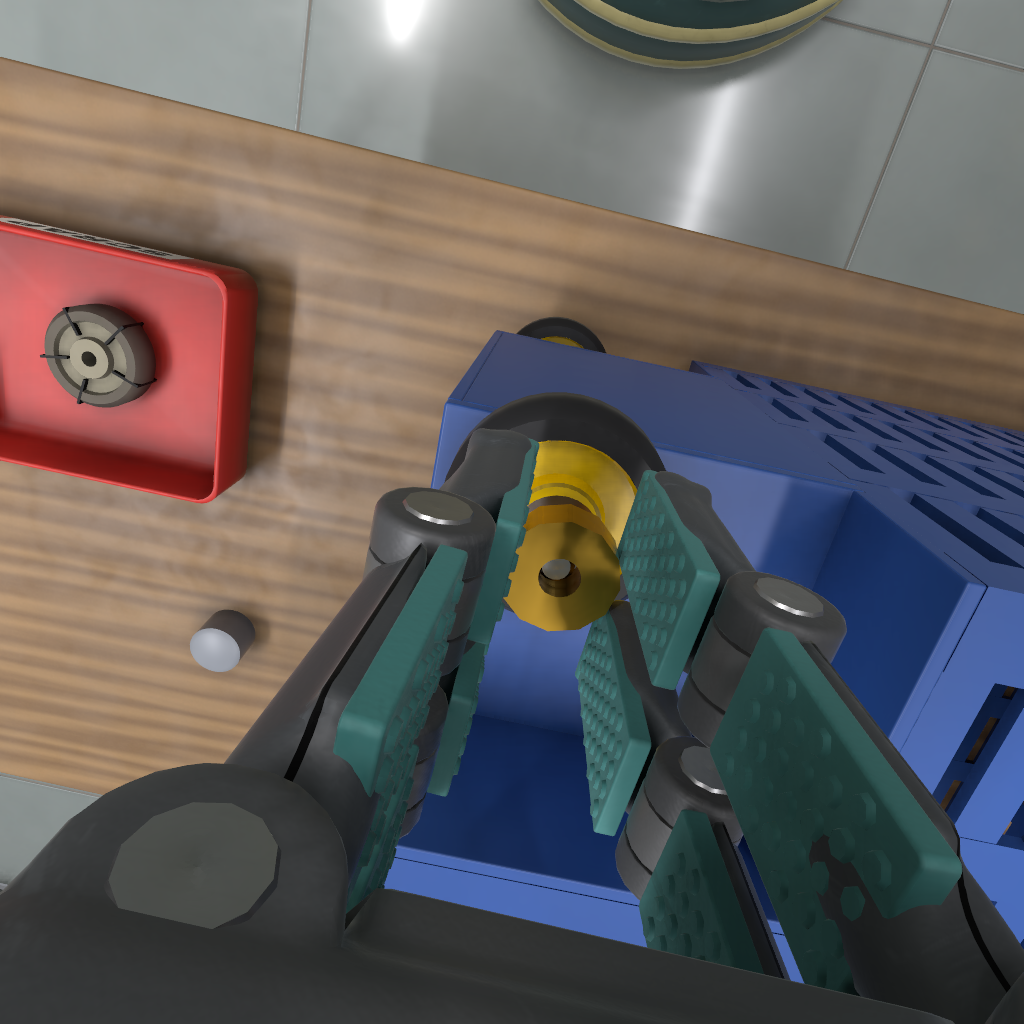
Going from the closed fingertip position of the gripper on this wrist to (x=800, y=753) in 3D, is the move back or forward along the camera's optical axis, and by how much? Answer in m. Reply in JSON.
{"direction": "back", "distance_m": 0.058}

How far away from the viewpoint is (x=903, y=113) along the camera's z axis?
0.902 metres

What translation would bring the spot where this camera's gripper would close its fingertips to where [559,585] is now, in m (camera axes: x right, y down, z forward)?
(0.001, -0.002, 0.016)

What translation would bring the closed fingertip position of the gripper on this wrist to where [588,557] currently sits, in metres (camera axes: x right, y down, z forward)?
(0.006, -0.008, 0.007)

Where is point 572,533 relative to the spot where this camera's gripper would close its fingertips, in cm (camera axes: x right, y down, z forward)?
(0.3, -1.3, 0.6)

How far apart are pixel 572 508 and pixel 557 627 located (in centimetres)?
2.5

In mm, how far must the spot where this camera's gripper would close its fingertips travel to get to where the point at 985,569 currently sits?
90

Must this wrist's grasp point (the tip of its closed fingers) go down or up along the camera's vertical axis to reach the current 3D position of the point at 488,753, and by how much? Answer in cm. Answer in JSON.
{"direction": "down", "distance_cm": 5.3}

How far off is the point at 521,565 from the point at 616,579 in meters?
0.019

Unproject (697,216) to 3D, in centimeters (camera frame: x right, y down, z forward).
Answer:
(26.3, -41.9, 96.2)

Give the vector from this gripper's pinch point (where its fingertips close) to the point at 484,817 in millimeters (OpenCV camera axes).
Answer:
(-16, 62, 49)

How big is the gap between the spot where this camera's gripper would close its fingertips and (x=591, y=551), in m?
0.014

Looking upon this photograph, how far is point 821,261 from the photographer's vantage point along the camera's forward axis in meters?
0.974

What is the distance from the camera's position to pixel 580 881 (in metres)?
0.165

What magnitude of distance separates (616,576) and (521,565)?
0.063ft

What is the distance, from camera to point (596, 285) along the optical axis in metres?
0.379

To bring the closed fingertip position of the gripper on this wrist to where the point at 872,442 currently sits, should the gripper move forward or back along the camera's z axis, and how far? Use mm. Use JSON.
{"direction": "forward", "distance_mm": 127}

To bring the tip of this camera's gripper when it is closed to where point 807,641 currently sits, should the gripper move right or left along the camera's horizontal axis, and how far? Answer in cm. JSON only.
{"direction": "right", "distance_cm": 2.7}

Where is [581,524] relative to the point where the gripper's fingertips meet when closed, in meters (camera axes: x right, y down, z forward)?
(0.005, -0.015, 0.006)

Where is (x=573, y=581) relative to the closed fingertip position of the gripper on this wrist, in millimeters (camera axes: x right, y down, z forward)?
(4, -3, 15)
